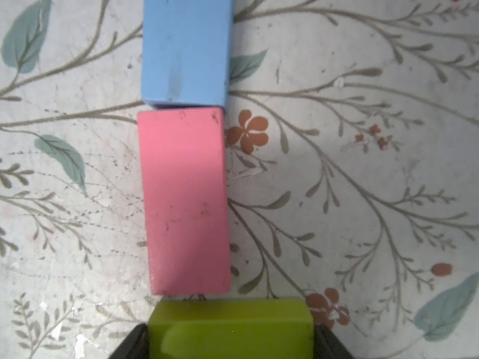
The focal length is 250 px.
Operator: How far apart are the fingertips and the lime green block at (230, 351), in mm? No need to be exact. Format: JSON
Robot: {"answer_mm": 6}
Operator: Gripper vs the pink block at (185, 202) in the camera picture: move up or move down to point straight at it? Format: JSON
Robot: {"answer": "up"}
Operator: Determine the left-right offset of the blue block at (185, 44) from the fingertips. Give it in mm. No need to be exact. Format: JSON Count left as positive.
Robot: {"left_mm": 17}
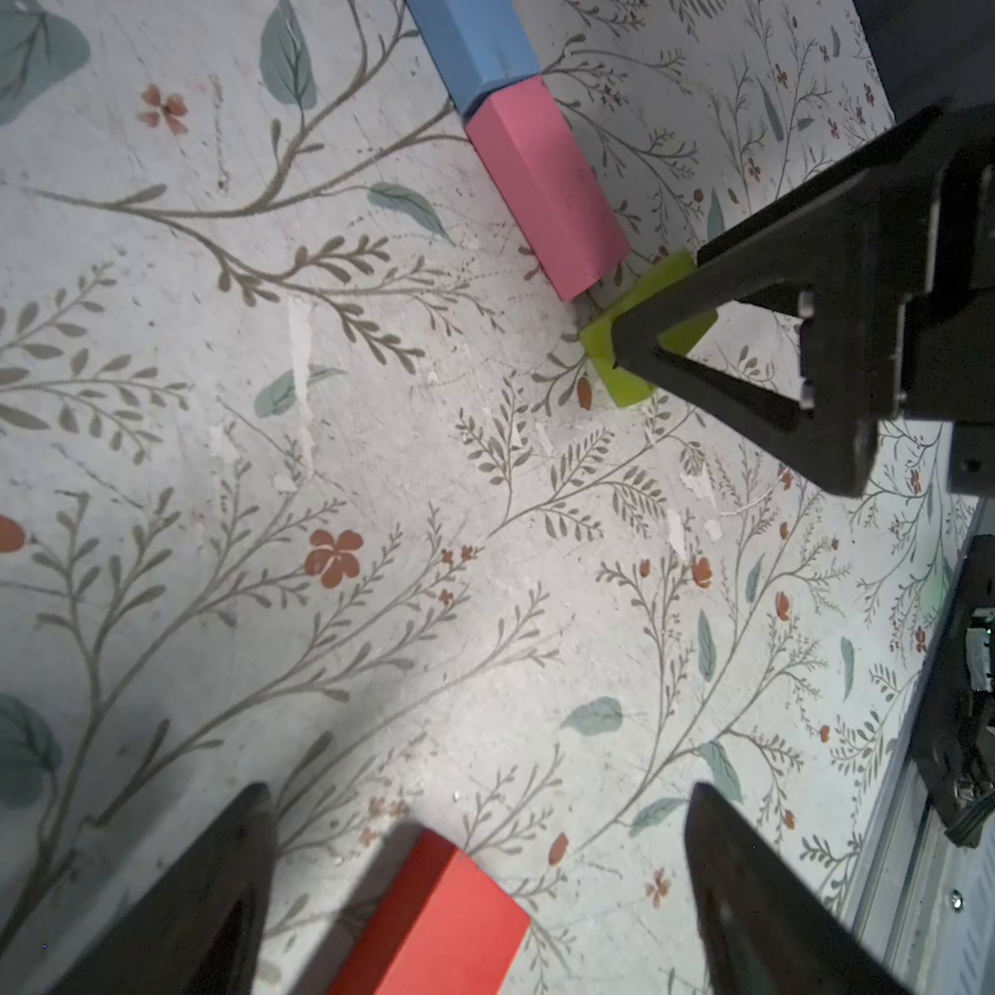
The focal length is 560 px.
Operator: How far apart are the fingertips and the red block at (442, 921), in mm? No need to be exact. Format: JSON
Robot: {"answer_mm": 43}
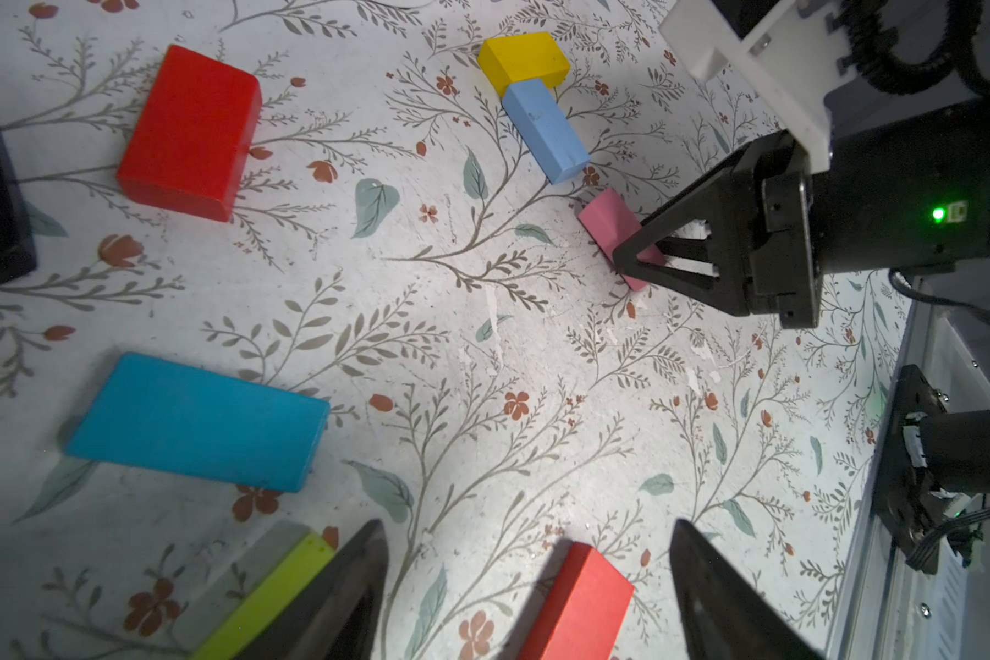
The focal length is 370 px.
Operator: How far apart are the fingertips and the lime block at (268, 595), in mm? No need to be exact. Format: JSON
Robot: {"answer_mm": 83}
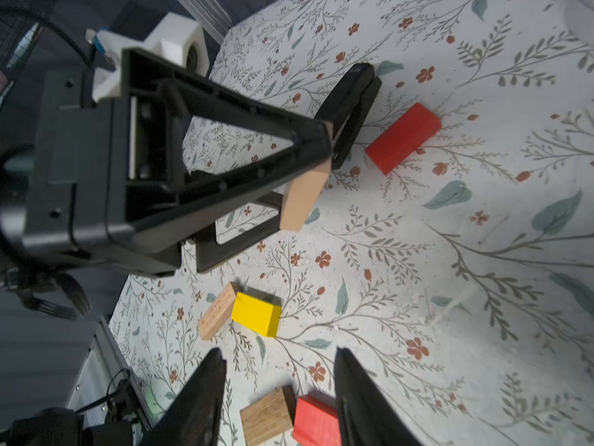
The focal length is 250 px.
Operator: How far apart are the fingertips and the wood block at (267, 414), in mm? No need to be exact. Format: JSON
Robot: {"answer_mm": 173}
